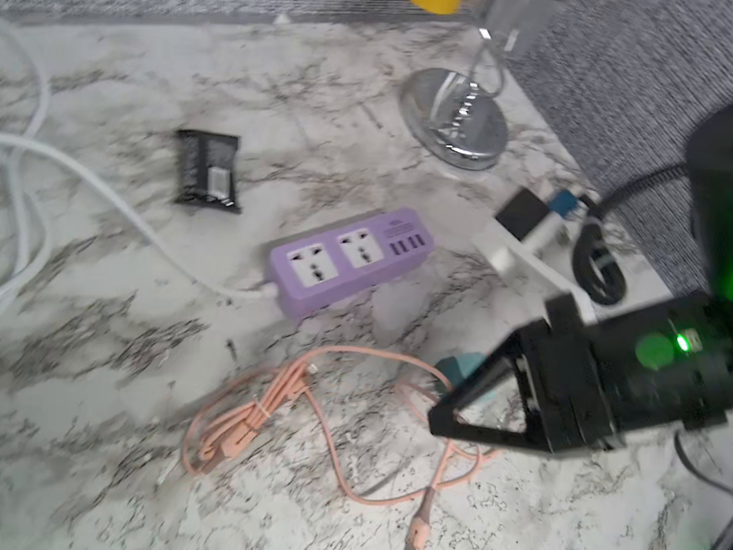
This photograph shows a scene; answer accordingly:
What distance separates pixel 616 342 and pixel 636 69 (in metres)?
0.569

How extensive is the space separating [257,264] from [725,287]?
12.52 inches

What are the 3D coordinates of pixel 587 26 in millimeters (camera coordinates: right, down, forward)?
(311, -322, 656)

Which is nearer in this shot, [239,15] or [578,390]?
[578,390]

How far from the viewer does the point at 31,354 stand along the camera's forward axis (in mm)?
297

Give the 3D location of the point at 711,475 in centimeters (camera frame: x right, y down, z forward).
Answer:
(36.7, 20.1, 45.0)

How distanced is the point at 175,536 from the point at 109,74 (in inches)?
14.83

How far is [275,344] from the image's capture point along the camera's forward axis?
0.358m

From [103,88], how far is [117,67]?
0.029 metres

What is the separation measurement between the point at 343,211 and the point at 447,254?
116 millimetres

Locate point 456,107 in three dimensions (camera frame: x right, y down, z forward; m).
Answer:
(0.112, -0.188, 0.569)

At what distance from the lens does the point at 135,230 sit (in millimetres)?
367

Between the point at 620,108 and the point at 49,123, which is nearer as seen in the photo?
the point at 49,123

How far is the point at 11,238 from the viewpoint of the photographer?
1.088 ft

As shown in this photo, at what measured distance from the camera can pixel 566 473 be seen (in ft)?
1.279

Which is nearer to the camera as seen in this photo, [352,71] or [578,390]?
[578,390]

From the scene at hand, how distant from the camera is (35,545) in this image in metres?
0.249

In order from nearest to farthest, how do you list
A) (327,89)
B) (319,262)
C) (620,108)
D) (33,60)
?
(319,262) → (33,60) → (327,89) → (620,108)

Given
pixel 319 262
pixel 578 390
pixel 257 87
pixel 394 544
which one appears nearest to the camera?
pixel 578 390

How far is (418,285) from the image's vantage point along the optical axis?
1.437ft

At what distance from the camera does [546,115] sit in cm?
73.0

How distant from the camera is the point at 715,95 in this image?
0.568m

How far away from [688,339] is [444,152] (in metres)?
0.386
